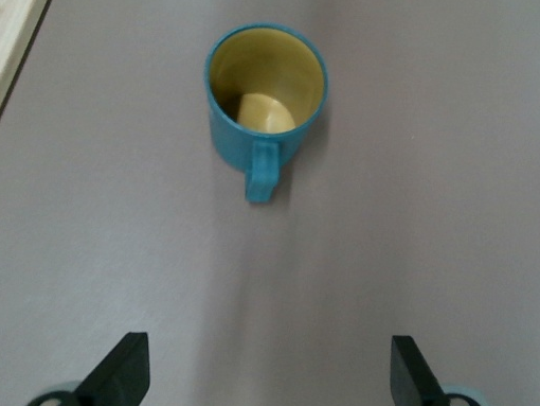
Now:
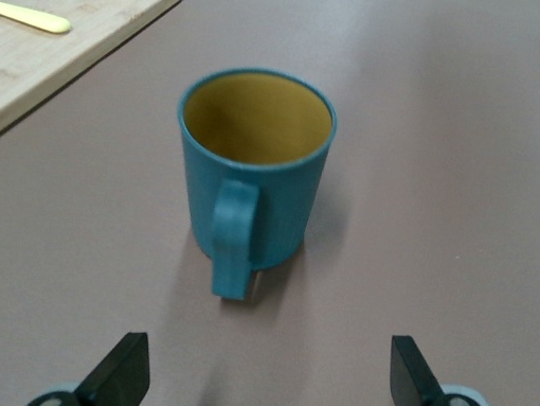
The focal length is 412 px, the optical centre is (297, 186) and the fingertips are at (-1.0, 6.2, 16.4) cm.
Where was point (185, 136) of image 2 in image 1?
[215, 109]
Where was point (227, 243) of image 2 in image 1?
[262, 184]
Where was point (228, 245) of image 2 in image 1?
[262, 185]
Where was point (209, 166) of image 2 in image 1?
[240, 134]
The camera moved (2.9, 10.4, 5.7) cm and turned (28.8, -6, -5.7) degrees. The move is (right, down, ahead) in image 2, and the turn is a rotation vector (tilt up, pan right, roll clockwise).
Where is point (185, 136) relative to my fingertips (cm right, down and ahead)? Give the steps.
In image 1: (215, 109)
Lens distortion: small
With the camera's turn undone = (215, 109) rotated by (-28.8, 6, 5.7) degrees = (256, 315)
Parallax in y = 315 - 136 = 179 px
Pixels from centre = 315 - 186 = 129 px
Depth = (focal length × move down - pixels from centre × move ahead) / parallax = (412 × 10.4 - 129 × 5.7) / 179 = (4284.8 - 735.3) / 179 = 3549.5 / 179 = 19.8 cm
Right of the camera = (x - centre x) × depth / focal length = (185 - 297) × 19.8 / 412 = -5.4 cm
Down from the camera = (y - centre y) × depth / focal length = (136 - 186) × 19.8 / 412 = -2.4 cm
Offset = (right, down, depth) - fingertips = (-5.4, -2.4, 19.8) - (-1.0, 6.2, 16.4) = (-4.4, -8.6, 3.4) cm
Between the fingers? no
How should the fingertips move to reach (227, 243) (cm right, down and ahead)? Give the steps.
In image 1: (262, 184)
Lens distortion: small
With the camera's turn undone = (262, 184) rotated by (-28.8, 6, 5.7) degrees = (293, 407)
Parallax in y = 407 - 243 = 164 px
Pixels from centre = 407 - 186 = 221 px
Depth = (focal length × move down - pixels from centre × move ahead) / parallax = (412 × 10.4 - 221 × 5.7) / 164 = (4284.8 - 1259.7) / 164 = 3025.1 / 164 = 18.4 cm
Right of the camera = (x - centre x) × depth / focal length = (227 - 297) × 18.4 / 412 = -3.1 cm
Down from the camera = (y - centre y) × depth / focal length = (243 - 186) × 18.4 / 412 = 2.5 cm
Offset = (right, down, depth) - fingertips = (-3.1, 2.5, 18.4) - (-1.0, 6.2, 16.4) = (-2.1, -3.7, 2.0) cm
Between the fingers? no
